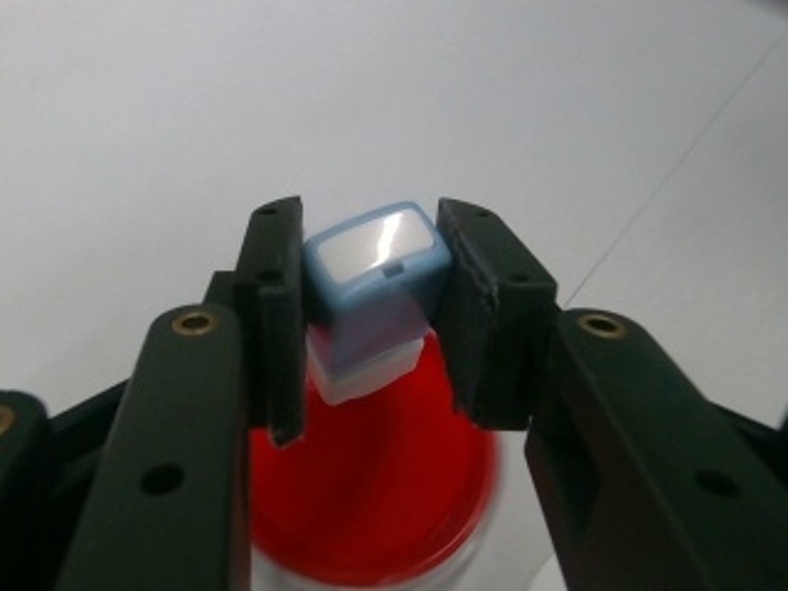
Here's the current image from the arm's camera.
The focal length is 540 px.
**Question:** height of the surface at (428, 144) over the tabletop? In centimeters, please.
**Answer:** 0.0

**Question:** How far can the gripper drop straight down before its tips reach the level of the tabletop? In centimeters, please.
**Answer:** 5.6

